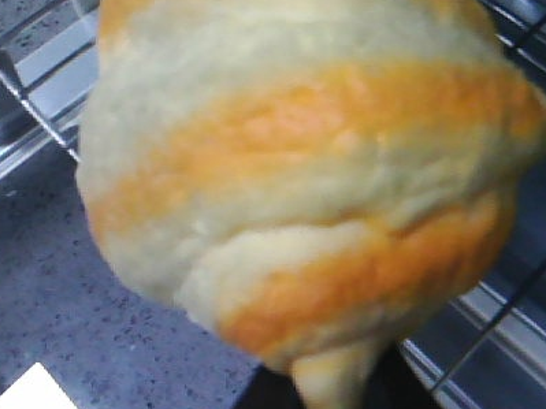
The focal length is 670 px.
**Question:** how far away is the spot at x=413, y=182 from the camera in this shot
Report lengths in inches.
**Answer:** 3.5 inches

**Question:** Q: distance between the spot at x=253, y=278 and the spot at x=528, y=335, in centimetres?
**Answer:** 14.5 centimetres

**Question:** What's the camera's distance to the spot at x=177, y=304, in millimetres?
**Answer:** 102 millimetres

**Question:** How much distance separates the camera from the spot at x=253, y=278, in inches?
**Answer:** 3.5 inches

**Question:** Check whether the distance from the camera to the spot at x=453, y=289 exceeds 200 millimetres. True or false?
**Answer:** false

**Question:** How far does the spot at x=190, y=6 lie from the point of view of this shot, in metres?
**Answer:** 0.097 metres

